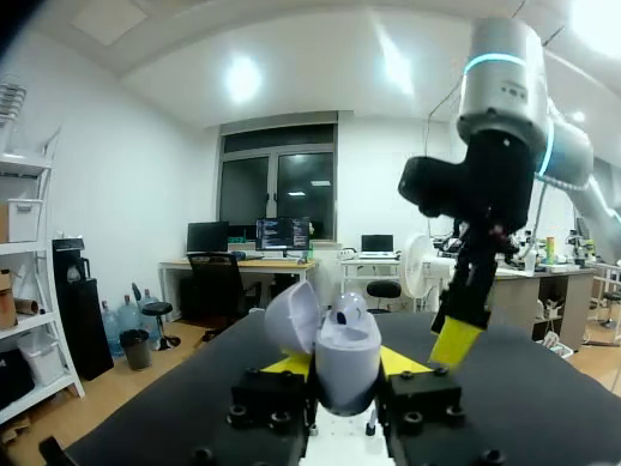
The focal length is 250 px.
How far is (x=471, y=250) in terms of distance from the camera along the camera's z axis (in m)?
0.169

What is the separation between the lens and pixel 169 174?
255.1 centimetres

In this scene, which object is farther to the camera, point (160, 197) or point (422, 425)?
point (160, 197)

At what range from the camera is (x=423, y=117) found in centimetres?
272.3

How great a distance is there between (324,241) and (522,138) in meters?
2.746

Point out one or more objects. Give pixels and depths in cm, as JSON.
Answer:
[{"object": "case", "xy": [348, 362], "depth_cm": 8.1}]

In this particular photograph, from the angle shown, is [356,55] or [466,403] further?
[356,55]

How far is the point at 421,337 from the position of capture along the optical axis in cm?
45.1

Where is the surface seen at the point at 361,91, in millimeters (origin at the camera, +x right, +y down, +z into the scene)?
(492, -1533, 2371)

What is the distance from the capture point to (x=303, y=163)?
3.073 m

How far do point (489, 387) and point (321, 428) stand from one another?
23.5 cm

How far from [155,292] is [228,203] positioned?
1526mm

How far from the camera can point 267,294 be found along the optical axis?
7.928 feet

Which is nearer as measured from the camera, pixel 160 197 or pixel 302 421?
pixel 302 421

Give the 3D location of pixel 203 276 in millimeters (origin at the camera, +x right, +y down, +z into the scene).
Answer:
(-856, 322, 1850)

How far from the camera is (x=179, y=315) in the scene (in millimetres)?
2620

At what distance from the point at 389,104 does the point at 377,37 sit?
1.136m

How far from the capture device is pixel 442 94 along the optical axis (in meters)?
2.140
